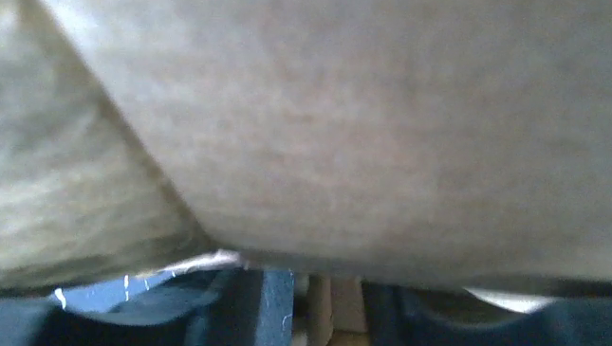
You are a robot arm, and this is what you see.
Operator: From where the camera stands, is the spot at pixel (x=401, y=322) or the spot at pixel (x=6, y=331) closer? Reply in plain English.
Robot: The spot at pixel (x=6, y=331), by the look of it.
Operator: Check whether the distance from the camera to the spot at pixel (x=361, y=264) exceeds 20 cm. Write 1 for yes and 0 for no.
Robot: 0
Operator: The spot at pixel (x=229, y=228) — depth (centimetres)? No need to be exact. Reply in plain English.
Robot: Depth: 7 cm.
